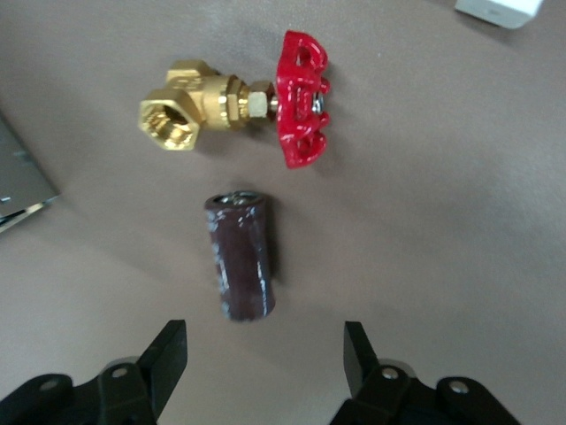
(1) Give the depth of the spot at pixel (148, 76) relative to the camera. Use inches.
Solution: 6.5
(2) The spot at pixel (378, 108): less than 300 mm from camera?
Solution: yes
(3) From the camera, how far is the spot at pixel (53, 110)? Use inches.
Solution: 7.0
